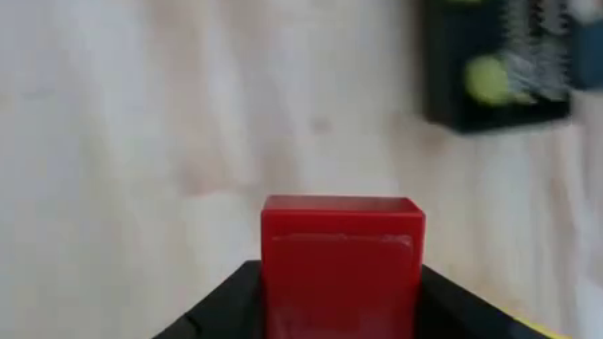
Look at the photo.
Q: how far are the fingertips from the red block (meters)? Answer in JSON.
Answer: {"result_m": 0.024}
